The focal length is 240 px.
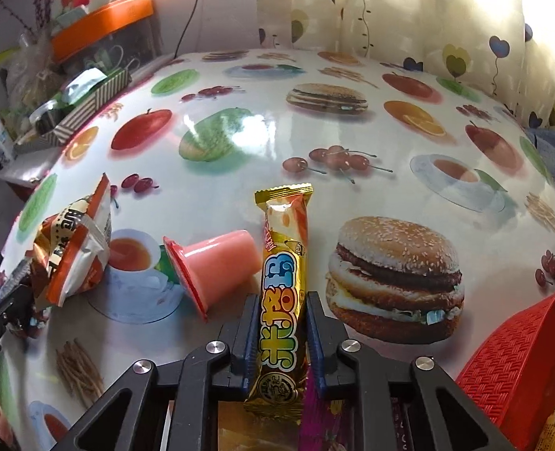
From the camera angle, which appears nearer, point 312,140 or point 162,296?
point 162,296

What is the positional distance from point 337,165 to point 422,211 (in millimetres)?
76

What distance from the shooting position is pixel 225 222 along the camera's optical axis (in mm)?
161

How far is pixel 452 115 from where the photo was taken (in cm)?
24.0

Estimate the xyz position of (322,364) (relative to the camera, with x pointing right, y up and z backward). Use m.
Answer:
(0.015, -0.046, -0.071)

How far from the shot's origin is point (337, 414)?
0.259 feet

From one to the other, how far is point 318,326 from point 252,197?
107mm

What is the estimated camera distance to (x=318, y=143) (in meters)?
0.202

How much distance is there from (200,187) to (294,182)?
0.073 meters

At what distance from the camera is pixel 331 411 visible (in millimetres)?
79

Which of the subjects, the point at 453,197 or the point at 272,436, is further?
the point at 453,197

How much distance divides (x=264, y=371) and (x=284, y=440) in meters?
0.046

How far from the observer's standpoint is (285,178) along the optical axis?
0.590 feet

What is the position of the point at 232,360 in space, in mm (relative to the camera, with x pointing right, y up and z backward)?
(-16, -46, -73)

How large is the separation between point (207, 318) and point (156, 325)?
0.034 meters

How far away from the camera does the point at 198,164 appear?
7.74 inches

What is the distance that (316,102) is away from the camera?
0.246 meters

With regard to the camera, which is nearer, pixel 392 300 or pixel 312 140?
pixel 392 300

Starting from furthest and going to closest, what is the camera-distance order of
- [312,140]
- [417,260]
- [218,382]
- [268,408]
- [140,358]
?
[312,140] > [417,260] > [140,358] > [268,408] > [218,382]

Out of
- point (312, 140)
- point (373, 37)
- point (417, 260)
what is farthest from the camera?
point (373, 37)

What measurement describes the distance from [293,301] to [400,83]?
14.15 inches

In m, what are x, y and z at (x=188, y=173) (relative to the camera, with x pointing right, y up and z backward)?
(-0.074, 0.044, -0.191)

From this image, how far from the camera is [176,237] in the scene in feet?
0.514
